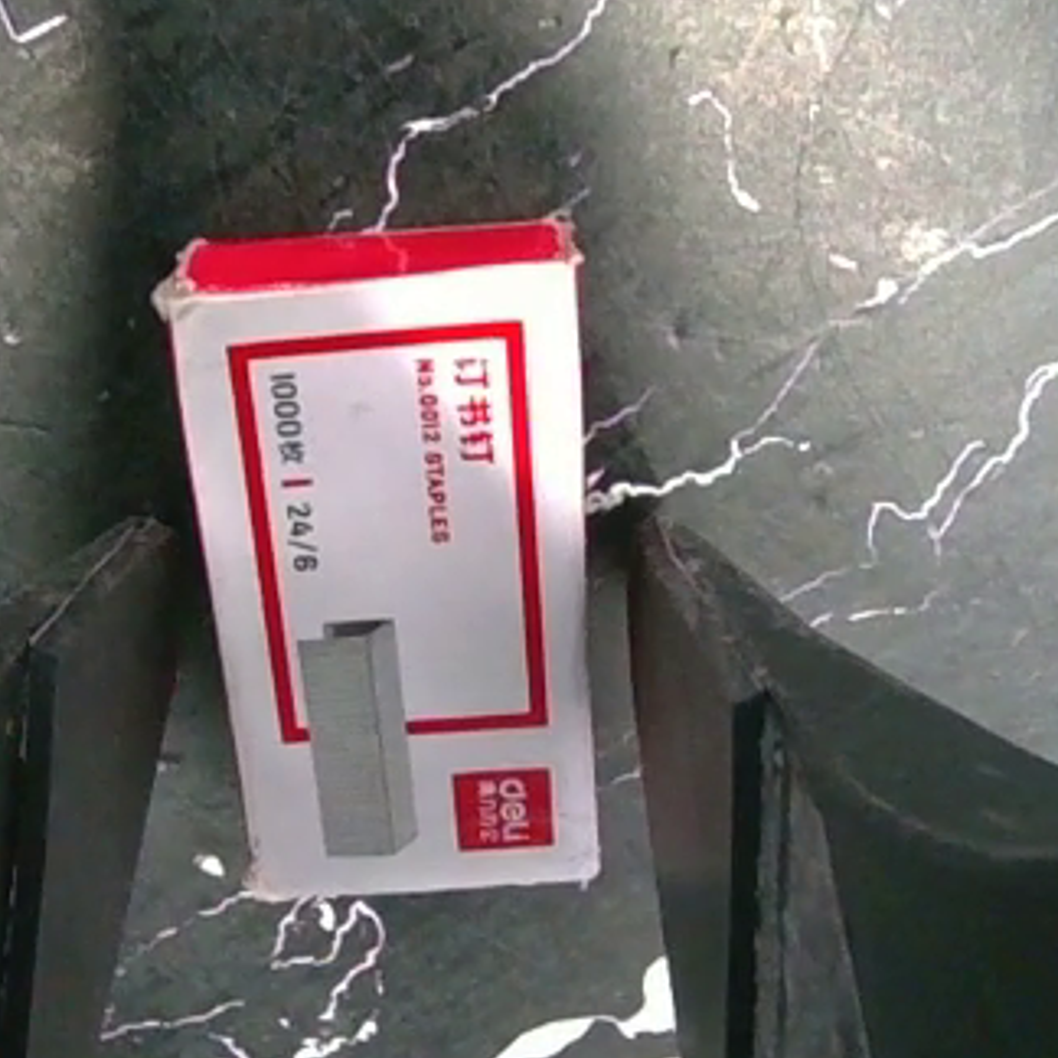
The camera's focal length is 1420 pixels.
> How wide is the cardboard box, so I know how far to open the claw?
1.4 inches
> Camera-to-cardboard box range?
5.0 inches
